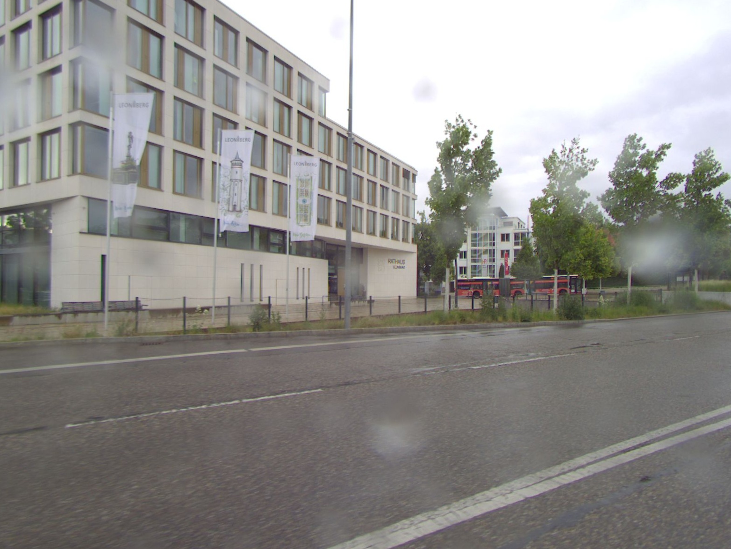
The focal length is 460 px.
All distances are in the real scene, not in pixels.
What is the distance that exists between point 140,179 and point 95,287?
6.79m

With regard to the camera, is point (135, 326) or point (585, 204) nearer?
point (135, 326)

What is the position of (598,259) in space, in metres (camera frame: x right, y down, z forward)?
(19.41, -1.25, 39.72)

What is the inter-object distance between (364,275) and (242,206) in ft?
125

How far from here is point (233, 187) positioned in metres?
18.6

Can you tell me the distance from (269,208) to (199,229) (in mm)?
7442

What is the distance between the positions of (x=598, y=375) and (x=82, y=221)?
986 inches

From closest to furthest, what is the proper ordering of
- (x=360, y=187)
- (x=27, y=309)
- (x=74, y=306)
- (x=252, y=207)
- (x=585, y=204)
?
(x=585, y=204) → (x=74, y=306) → (x=27, y=309) → (x=252, y=207) → (x=360, y=187)

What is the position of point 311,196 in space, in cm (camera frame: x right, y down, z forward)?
(-270, -371, 2266)

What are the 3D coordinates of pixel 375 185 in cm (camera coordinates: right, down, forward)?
(104, -988, 5368)

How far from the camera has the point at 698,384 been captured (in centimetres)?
665

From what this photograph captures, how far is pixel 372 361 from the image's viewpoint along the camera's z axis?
7984 mm

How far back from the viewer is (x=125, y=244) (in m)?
25.6

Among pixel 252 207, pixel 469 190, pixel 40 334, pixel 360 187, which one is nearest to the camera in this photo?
pixel 40 334

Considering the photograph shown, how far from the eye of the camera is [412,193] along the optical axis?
210 feet

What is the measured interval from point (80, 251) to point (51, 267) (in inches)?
145

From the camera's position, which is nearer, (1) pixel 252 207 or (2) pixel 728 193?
(2) pixel 728 193

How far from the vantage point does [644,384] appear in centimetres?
671

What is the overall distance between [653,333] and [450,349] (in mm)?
6408

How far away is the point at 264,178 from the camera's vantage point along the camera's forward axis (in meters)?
36.4

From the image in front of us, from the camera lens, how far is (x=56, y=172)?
23.9 meters

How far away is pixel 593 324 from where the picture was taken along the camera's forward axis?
1410 cm
